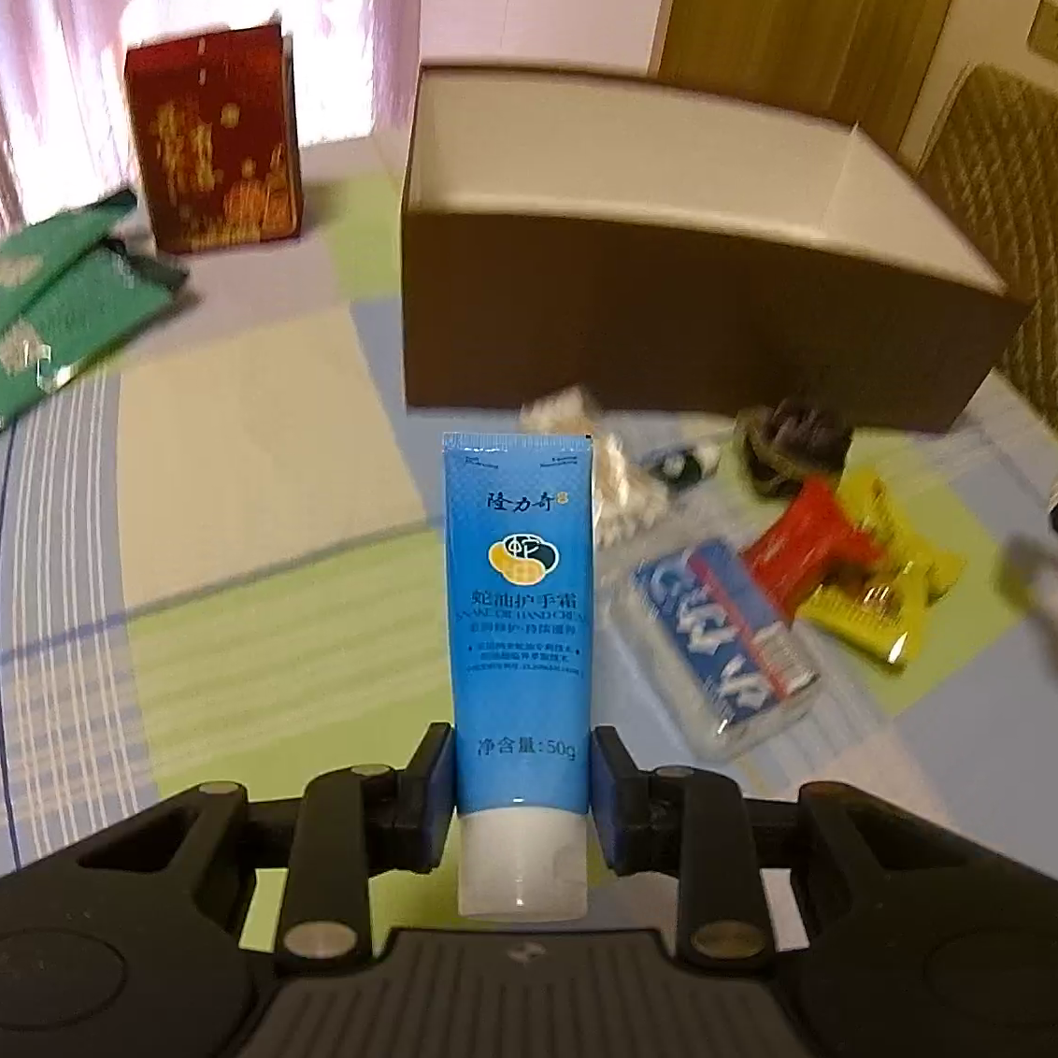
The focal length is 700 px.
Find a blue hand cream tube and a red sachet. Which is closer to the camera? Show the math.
Blue hand cream tube: at (518, 492), depth ≈ 14.8 cm
Red sachet: at (813, 538), depth ≈ 28.2 cm
Compare the depths: 14.8 < 28.2
Closer: blue hand cream tube
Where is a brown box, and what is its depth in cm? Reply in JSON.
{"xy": [658, 248], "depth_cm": 27.3}
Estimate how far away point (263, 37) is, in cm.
29.9
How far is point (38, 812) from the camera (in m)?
0.216
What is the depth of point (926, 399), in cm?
35.8
